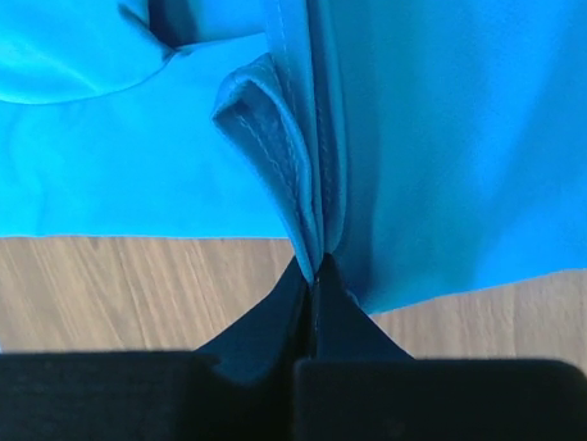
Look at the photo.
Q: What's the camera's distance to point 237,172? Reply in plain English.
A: The depth of point 237,172 is 24.0 centimetres.
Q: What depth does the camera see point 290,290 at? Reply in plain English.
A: Relative to the camera, point 290,290 sits at a depth of 11.2 centimetres.
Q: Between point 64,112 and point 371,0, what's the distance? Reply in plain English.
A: Point 64,112 and point 371,0 sit about 17.5 centimetres from each other.
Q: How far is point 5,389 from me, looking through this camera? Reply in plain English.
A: Measured from the camera, point 5,389 is 3.5 centimetres away.
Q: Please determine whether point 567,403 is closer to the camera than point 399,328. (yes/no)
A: yes
